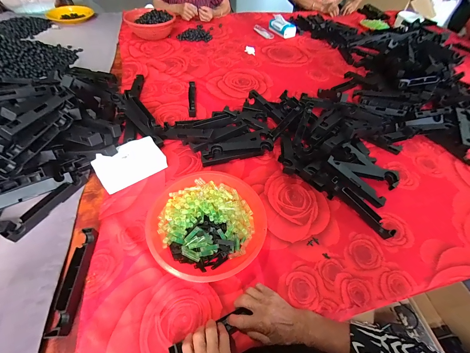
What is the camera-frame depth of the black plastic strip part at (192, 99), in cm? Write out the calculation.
Edge pixels: (192, 81), (192, 117)
Actual size across the view ≈ 13.9 cm
Size in pixels = 117 - 81 = 36 px
Focal length ≈ 220 px
Distance = focal length × actual size / size in pixels = 220 × 13.9 / 36 = 84.9 cm
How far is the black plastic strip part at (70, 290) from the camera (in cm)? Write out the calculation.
Edge pixels: (90, 227), (54, 337)
Actual size across the view ≈ 23.0 cm
Size in pixels = √((90 - 54)² + (337 - 227)²) = 116 px
Distance = focal length × actual size / size in pixels = 220 × 23.0 / 116 = 43.6 cm
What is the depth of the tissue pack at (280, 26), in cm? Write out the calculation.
Edge pixels: (270, 19), (295, 36)
Actual size across the view ≈ 18.4 cm
Size in pixels = √((295 - 270)² + (36 - 19)²) = 30 px
Distance = focal length × actual size / size in pixels = 220 × 18.4 / 30 = 134.9 cm
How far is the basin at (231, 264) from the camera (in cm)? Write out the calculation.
Edge pixels: (144, 227), (267, 227)
Actual size across the view ≈ 28.4 cm
Size in pixels = 267 - 144 = 123 px
Distance = focal length × actual size / size in pixels = 220 × 28.4 / 123 = 50.8 cm
